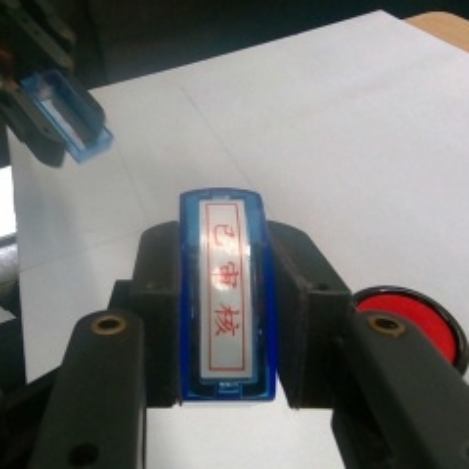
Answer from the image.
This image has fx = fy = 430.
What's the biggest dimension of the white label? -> 3.9 centimetres.
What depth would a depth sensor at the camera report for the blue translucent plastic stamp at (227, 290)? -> 8.9 centimetres.
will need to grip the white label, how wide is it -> 1.0 centimetres.
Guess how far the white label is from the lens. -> 8.7 centimetres.
